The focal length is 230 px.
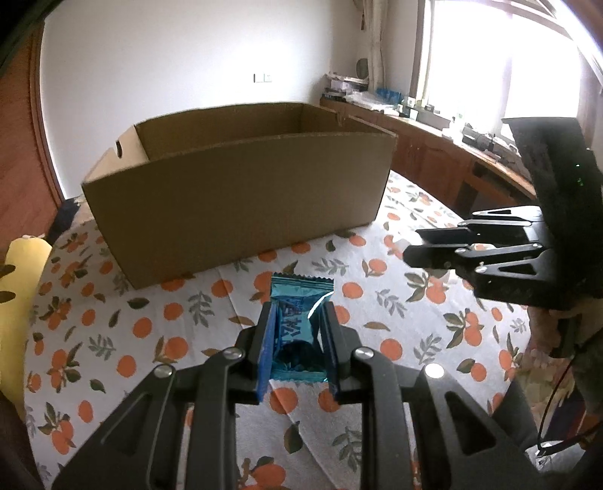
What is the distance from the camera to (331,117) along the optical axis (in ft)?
1.014

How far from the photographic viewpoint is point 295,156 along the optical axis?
0.181 metres

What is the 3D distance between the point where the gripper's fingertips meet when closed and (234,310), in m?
0.083

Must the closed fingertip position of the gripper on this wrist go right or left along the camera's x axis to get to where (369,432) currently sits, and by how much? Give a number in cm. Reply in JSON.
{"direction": "right", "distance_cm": 1.8}

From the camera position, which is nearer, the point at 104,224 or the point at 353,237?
the point at 104,224

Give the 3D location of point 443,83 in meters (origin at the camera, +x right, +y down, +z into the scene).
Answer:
(1.201, -1.390, 1.258)

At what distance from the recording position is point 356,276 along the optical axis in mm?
230

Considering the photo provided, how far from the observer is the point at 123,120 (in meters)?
1.193

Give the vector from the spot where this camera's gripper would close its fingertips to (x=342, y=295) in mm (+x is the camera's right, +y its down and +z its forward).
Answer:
(40, 7, 81)

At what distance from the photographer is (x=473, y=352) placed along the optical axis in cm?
16.1

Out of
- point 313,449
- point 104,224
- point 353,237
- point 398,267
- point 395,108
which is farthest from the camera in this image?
point 395,108

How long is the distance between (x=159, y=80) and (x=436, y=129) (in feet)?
7.018

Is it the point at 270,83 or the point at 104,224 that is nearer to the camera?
the point at 104,224

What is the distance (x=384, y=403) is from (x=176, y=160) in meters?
0.173

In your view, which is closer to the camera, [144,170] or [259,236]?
[144,170]

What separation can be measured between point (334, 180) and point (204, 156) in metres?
0.126

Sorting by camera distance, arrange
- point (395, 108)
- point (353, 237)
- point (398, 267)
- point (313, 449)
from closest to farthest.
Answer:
point (313, 449)
point (398, 267)
point (353, 237)
point (395, 108)

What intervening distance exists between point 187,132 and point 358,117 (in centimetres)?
170.5

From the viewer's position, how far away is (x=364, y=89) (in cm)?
169.9

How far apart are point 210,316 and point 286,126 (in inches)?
13.65

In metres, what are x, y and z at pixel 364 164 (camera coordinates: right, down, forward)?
(0.068, -0.089, 0.224)

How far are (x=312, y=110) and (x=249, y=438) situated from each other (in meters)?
0.436

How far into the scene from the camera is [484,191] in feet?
3.113

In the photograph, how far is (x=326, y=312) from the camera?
0.341 ft

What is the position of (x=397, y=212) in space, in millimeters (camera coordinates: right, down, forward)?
(151, -58, 331)

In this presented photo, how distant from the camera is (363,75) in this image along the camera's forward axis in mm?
1751

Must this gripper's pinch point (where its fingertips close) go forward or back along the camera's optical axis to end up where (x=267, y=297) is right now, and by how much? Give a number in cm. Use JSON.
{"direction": "forward", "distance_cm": 7.3}
